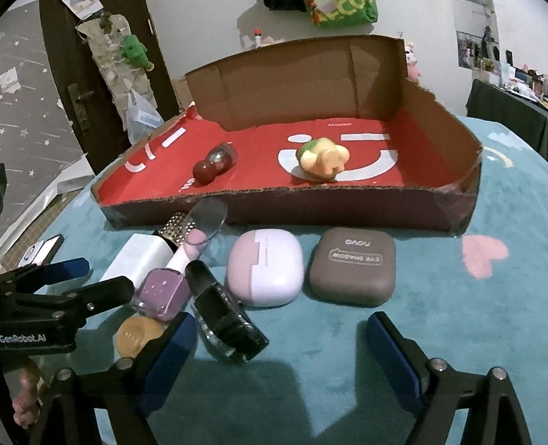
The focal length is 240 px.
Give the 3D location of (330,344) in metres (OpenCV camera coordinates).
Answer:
(0.029, 0.061, 0.109)

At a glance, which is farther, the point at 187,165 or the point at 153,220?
the point at 187,165

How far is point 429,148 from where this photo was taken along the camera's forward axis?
189 millimetres

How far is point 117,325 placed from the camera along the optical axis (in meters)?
0.143

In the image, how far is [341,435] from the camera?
71 mm

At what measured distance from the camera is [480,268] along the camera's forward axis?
114 millimetres

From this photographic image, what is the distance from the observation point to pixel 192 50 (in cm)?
117.2

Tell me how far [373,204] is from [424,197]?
33 millimetres

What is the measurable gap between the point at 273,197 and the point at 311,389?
115 millimetres

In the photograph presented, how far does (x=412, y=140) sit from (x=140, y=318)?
30.3cm

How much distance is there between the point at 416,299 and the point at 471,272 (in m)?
0.048

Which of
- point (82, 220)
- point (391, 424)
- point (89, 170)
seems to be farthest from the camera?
point (89, 170)

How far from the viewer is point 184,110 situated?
0.373 metres

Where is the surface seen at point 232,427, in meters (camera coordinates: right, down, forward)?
(-0.021, 0.096, 0.083)

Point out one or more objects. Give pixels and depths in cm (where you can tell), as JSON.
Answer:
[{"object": "orange disc", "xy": [135, 336], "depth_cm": 11.6}, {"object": "purple bottle", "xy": [165, 291], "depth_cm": 13.9}, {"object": "lilac case", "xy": [265, 267], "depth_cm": 13.0}, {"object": "brown eye shadow case", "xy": [352, 267], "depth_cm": 12.4}, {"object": "dark glass bottle", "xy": [228, 322]}]

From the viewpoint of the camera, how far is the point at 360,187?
132 mm

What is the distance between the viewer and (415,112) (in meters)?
0.232

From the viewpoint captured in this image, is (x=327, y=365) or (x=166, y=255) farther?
(x=166, y=255)
